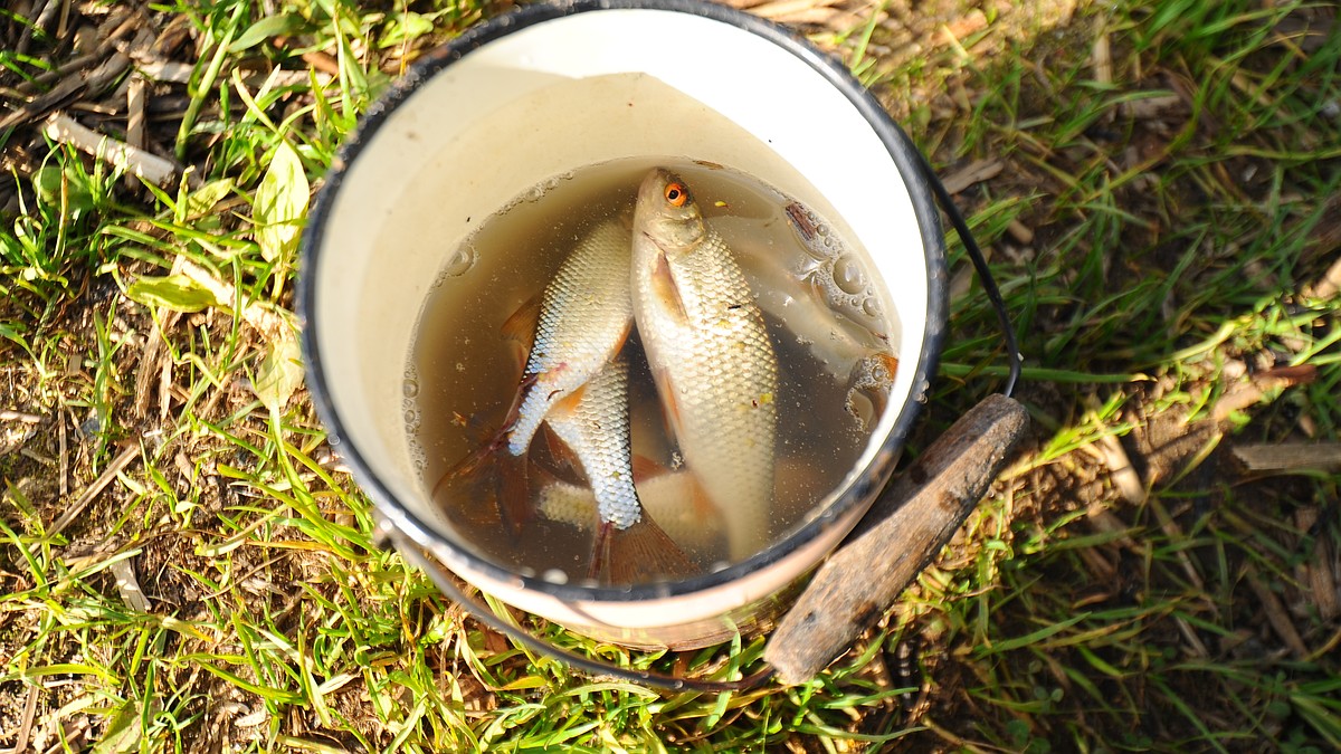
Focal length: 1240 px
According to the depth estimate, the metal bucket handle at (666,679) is 488 mm from the camera.
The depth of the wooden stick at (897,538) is 464 mm.
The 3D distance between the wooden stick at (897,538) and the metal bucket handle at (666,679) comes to 107 mm.
